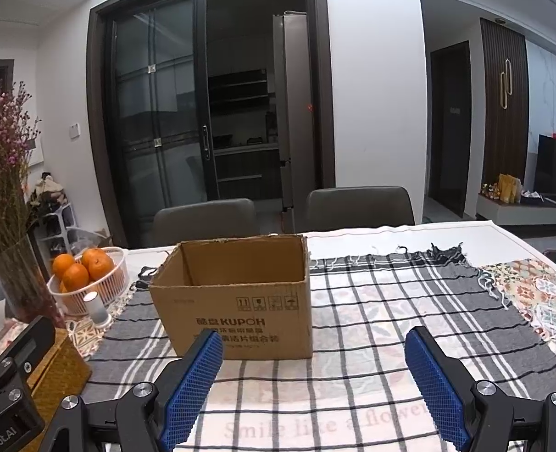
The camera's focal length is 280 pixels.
Give the depth of the surface at (414, 163) relative to the camera. 1.58 meters.
how far behind the surface at (310, 147), depth-wise, is the surface at (227, 178)? 1.80 meters.
Need depth of the surface at (198, 235) from the camera. 0.91 meters.
Out of the surface at (179, 426) and the surface at (128, 178), which one is the farther away? The surface at (128, 178).
